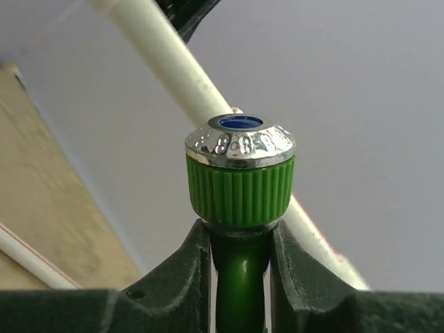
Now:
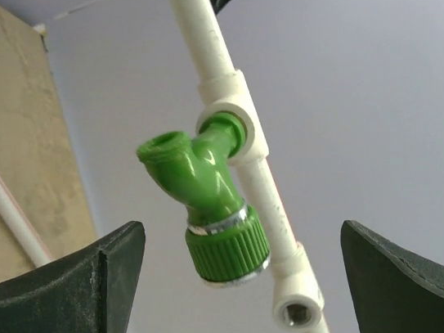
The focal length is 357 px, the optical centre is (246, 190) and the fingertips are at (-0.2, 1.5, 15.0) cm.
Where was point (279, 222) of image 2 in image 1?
[318, 246]
